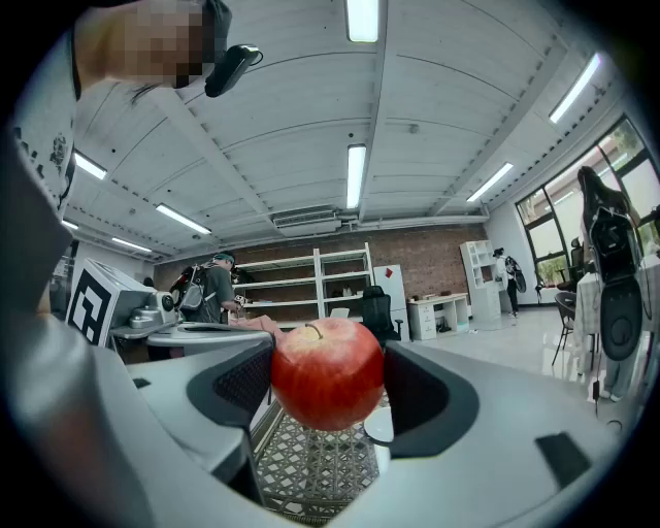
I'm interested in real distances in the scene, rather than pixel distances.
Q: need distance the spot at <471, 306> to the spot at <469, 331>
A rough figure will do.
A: about 90 centimeters
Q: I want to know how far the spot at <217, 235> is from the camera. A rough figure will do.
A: about 305 centimeters
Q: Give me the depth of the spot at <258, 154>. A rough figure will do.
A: about 148 centimeters
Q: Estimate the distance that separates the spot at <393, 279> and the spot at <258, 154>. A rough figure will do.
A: about 268 centimeters
